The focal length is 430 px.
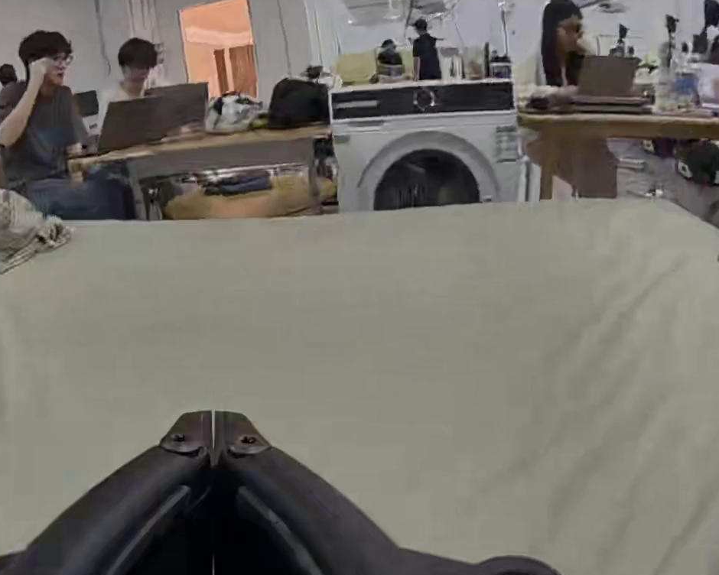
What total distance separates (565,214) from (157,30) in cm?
655.2

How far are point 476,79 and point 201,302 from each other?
3.912 ft

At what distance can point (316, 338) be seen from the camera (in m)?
0.528

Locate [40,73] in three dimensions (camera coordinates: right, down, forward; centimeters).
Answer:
(-126.0, -88.3, 127.9)

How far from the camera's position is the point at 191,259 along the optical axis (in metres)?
0.781

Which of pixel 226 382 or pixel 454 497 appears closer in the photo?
pixel 454 497

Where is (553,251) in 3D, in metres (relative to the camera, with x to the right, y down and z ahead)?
(0.345, -0.050, 0.737)

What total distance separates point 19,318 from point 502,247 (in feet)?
2.719

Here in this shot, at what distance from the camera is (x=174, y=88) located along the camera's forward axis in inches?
59.15

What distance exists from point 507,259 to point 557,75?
64.00 inches

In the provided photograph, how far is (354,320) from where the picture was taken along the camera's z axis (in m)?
0.568

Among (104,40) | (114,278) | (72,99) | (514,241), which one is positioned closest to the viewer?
(114,278)

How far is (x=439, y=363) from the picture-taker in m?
0.477

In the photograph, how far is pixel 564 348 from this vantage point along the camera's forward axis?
48.4 cm

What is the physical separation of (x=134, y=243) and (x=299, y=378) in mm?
647

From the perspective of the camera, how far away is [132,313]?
57.6 cm

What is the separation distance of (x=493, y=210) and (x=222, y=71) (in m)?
6.024

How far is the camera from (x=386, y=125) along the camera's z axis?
1276mm

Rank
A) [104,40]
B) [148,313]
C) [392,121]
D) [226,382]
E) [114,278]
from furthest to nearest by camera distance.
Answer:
[104,40], [392,121], [114,278], [148,313], [226,382]

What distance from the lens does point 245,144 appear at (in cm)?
131.2

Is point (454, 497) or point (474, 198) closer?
point (454, 497)

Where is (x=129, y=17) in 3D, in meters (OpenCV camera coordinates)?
(-3.010, -3.835, 4.666)

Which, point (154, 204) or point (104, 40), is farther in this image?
point (104, 40)
